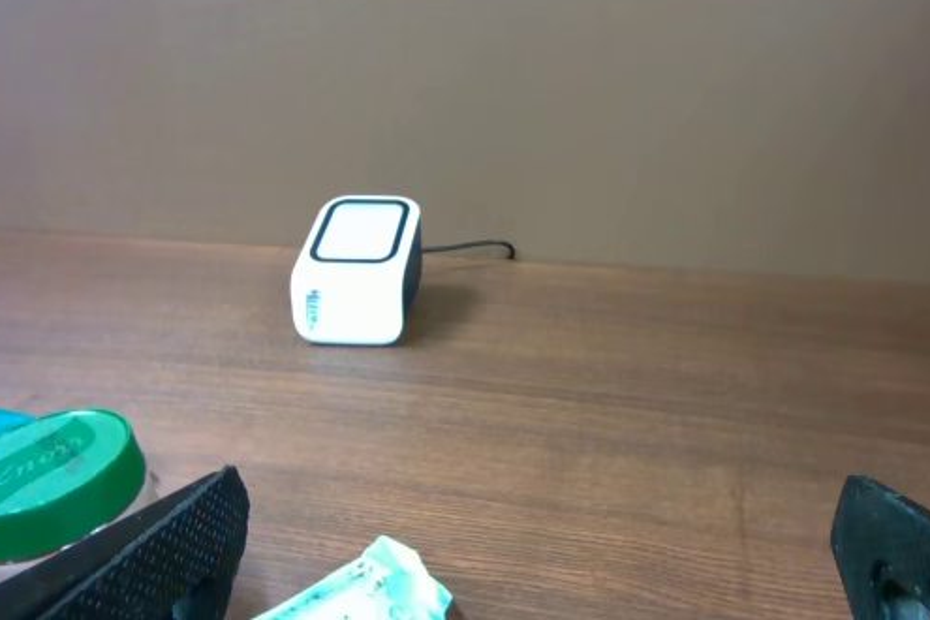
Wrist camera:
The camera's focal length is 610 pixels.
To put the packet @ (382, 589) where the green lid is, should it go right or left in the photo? left
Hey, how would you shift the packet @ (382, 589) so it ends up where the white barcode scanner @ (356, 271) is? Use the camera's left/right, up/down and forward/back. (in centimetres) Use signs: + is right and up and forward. [-7.6, +14.1, +21.6]
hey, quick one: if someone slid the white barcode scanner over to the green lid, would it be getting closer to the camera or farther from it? closer
